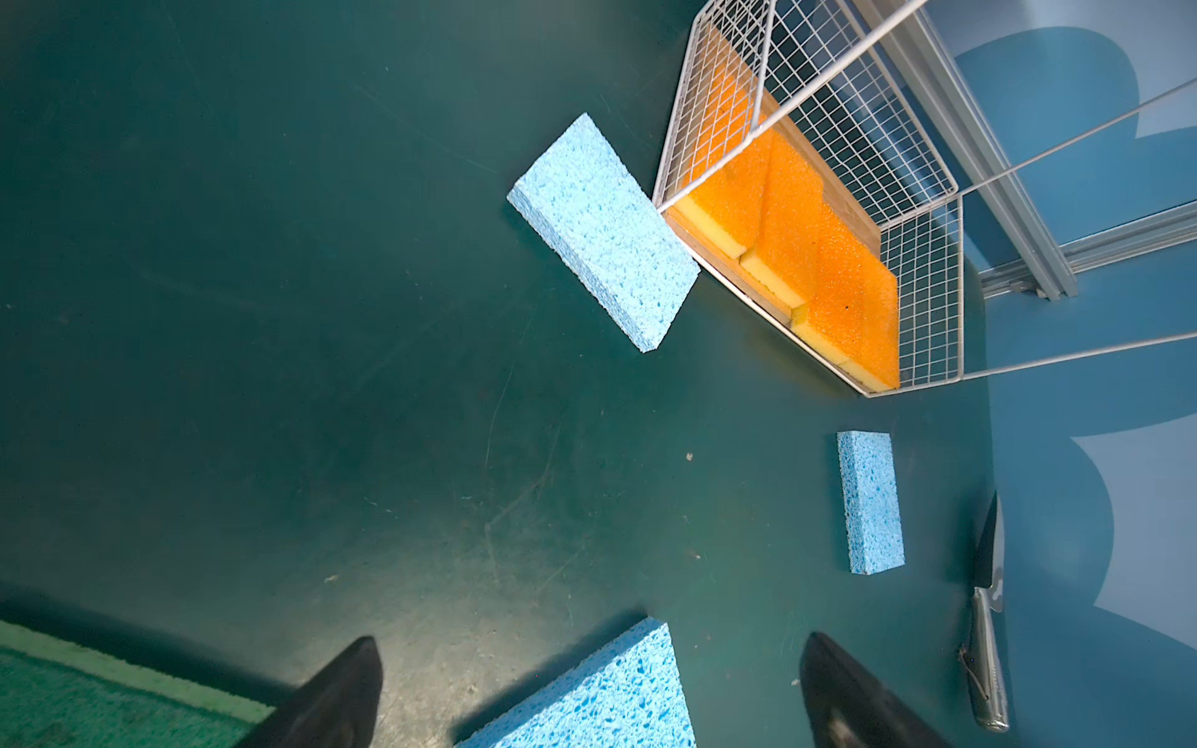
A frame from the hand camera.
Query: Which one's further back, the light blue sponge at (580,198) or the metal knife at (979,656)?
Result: The metal knife
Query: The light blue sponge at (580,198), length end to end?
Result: 115 millimetres
